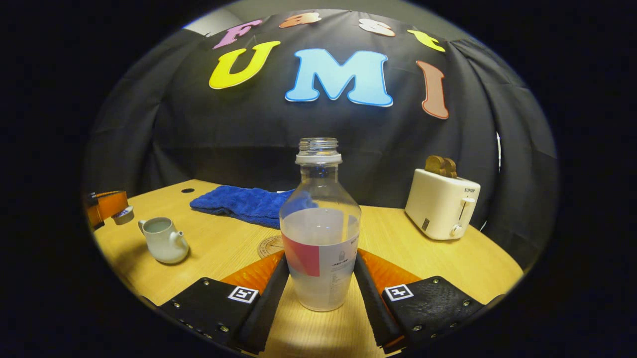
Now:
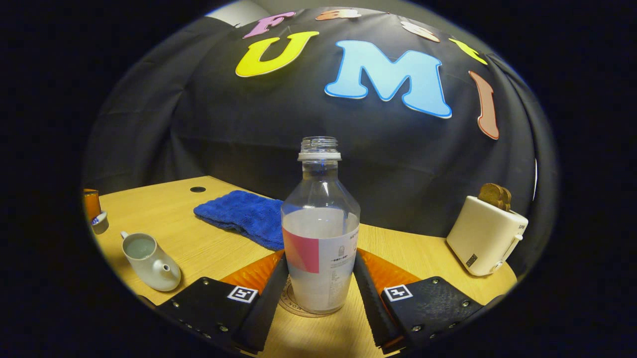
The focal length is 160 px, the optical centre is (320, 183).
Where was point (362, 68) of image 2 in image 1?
[315, 74]
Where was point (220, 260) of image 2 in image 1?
[215, 235]
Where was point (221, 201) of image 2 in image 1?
[210, 194]
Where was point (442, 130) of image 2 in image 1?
[385, 117]
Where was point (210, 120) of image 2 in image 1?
[191, 129]
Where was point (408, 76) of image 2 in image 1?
[353, 76]
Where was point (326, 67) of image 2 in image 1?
[286, 75]
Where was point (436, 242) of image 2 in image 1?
[395, 213]
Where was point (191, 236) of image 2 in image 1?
[191, 222]
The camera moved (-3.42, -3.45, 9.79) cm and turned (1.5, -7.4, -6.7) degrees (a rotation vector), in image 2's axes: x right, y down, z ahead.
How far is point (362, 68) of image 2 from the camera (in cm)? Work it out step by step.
Same point in image 1: (315, 74)
Lens distortion: too large to triangulate
Estimated depth ≈ 33.5 cm
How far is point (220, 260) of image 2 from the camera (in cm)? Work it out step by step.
Same point in image 1: (215, 235)
Lens distortion: too large to triangulate
Estimated depth ≈ 17.7 cm
